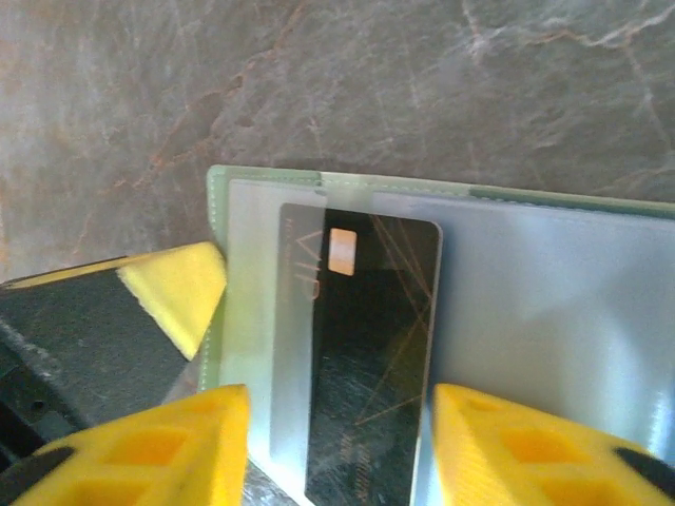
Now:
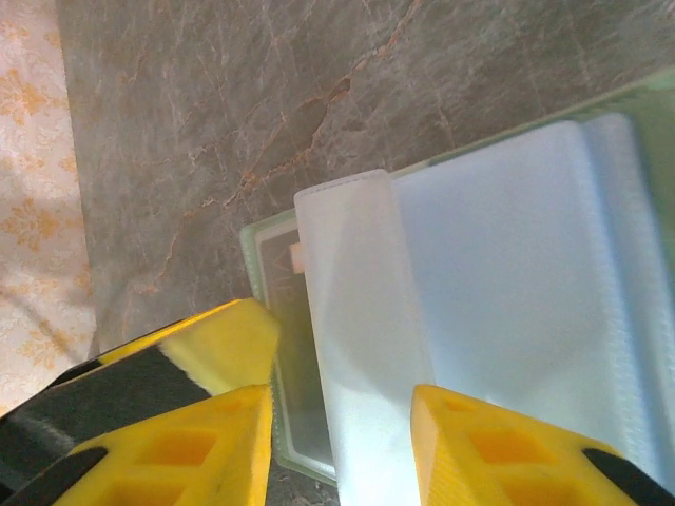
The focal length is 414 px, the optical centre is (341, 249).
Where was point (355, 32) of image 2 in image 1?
[248, 33]
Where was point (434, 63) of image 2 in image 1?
[307, 72]
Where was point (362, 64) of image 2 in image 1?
[252, 64]
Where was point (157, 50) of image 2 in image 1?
[74, 21]
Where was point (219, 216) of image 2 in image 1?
[130, 197]
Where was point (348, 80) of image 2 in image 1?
[241, 78]
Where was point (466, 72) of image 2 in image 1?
[331, 83]
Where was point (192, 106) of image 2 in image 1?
[107, 85]
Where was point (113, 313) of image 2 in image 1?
hidden
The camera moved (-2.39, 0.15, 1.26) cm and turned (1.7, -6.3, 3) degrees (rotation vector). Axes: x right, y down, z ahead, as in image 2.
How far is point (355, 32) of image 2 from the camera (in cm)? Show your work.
Match in image 1: (248, 33)
Lens distortion: small
Corrected for the turn = (248, 33) rotated by (-1.7, 6.3, -3) degrees = (285, 56)
Parallax in x = 285 - 355 = -70 px
Pixels from centre = 285 - 341 = -56 px
Depth = (focal length * move right - pixels from centre * move ahead) / parallax = (414 * (-2.39) - (-56) * 1.26) / (-70) = (-989.46 - (-70.56)) / (-70) = -918.9 / (-70) = 13.1 cm
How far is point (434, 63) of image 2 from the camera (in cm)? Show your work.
Match in image 1: (307, 72)
Lens distortion: small
Corrected for the turn = (307, 72) rotated by (-1.7, 6.3, -3) degrees = (344, 88)
Parallax in x = 344 - 434 = -90 px
Pixels from centre = 344 - 341 = 3 px
Depth = (focal length * move right - pixels from centre * move ahead) / parallax = (414 * (-2.39) - 3 * 1.26) / (-90) = (-989.46 - 3.78) / (-90) = -993.24 / (-90) = 11.0 cm
